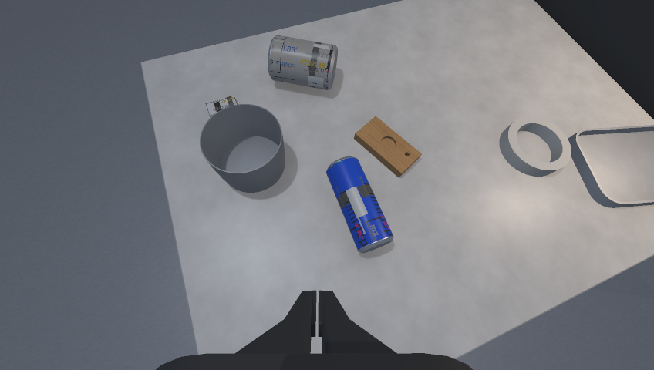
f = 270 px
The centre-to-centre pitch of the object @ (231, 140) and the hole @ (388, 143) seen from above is 0.223m.
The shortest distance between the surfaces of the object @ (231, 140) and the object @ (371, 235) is 0.066m.
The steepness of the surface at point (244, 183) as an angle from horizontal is 88 degrees.
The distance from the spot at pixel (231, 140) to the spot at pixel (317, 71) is 0.181m.
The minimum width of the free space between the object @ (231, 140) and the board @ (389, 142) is 0.121m.
